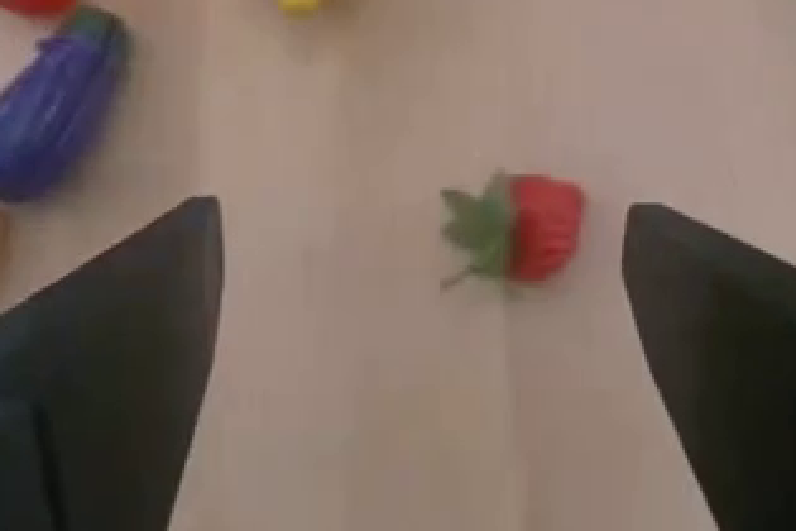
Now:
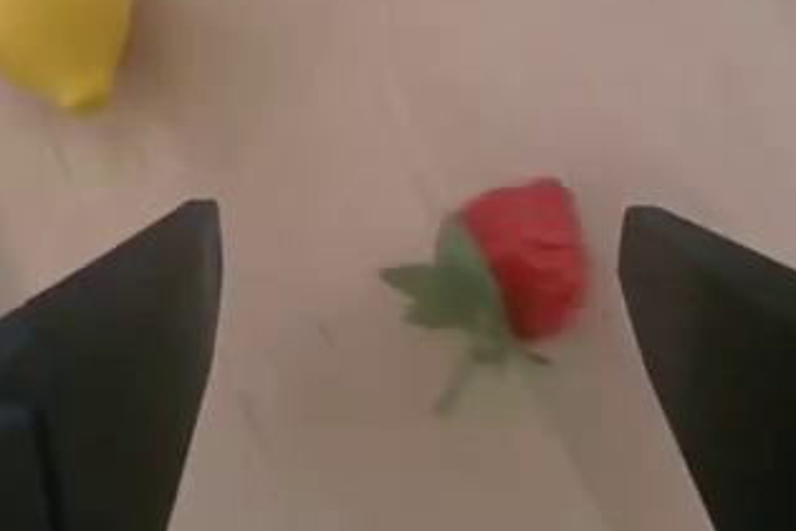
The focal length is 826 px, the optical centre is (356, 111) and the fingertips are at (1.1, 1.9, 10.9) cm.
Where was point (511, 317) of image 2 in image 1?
[512, 260]
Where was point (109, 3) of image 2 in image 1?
out of view
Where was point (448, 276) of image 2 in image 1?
[483, 212]
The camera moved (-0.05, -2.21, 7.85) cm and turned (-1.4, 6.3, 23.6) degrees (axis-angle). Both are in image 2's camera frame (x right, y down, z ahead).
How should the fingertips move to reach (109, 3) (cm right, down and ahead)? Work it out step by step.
Match in image 1: out of view, so can't triangulate
Estimated depth ≈ 18.8 cm
Right of the camera = (x - centre x) · depth / focal length = (109 - 356) · 18.8 / 826 = -5.6 cm
Down from the camera = (y - centre y) · depth / focal length = (3 - 111) · 18.8 / 826 = -2.5 cm
Offset = (right, down, depth) - fingertips = (-5.6, -2.5, 18.8) - (1.1, 1.9, 10.9) = (-6.7, -4.4, 7.9) cm
Would the fingertips close on that exact spot? no
